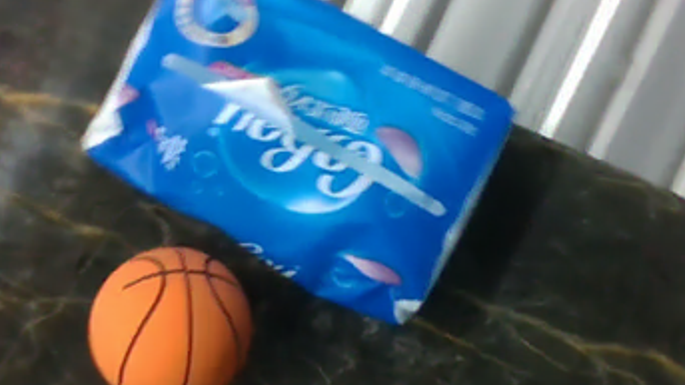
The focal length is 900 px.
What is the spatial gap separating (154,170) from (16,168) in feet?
0.25

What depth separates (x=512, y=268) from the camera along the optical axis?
37.8 cm

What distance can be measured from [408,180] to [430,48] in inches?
3.11

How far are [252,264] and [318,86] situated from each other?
90 millimetres

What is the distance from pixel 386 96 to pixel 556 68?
9.1 centimetres

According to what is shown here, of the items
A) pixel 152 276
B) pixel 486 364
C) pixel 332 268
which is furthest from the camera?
pixel 486 364

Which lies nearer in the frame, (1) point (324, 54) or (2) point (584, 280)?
(1) point (324, 54)

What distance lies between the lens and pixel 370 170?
325 millimetres

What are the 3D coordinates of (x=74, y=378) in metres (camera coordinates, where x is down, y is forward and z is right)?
(0.078, 0.376, -0.112)

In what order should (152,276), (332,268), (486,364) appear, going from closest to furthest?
(152,276) < (332,268) < (486,364)

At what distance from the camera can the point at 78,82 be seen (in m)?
0.38

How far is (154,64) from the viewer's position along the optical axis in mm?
332

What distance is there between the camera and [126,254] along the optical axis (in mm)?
376

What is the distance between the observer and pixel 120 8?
37.7cm

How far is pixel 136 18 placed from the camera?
37.7 centimetres

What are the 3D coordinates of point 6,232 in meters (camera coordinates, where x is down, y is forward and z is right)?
(0.017, 0.375, -0.141)

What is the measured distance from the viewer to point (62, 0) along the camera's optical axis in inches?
14.81

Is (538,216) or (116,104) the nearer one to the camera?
(116,104)

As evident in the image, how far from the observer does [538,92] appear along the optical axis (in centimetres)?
38.2

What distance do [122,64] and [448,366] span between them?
186mm

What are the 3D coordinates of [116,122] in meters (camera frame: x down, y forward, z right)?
(-0.027, 0.340, -0.086)

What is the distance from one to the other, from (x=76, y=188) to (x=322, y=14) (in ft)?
0.42

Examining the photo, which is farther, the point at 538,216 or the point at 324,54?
the point at 538,216
